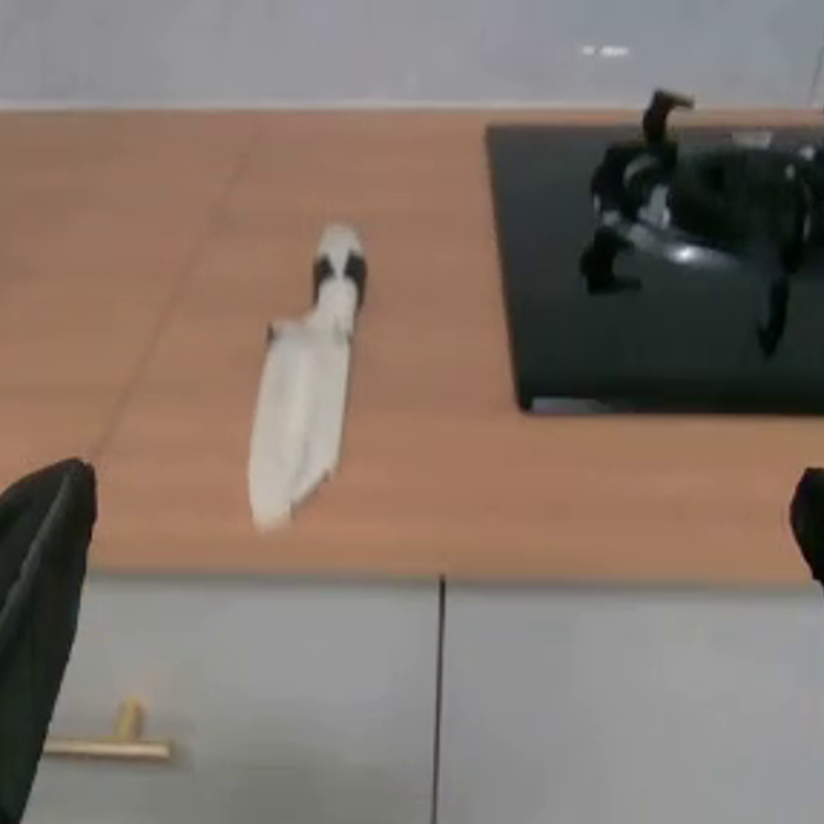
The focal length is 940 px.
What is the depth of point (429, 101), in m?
0.868
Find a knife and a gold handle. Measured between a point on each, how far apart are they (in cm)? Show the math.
Knife: pixel (294, 446), depth ≈ 40.7 cm
Gold handle: pixel (122, 747), depth ≈ 49.9 cm
Offset across the image ≈ 18.4 cm
Depth offset = 49.9 - 40.7 = 9.2 cm
Distance = √(offset across the image² + depth offset²) = √(18.4² + 9.2²) = 20.6 cm
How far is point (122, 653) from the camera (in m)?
0.474
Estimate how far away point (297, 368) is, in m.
0.445
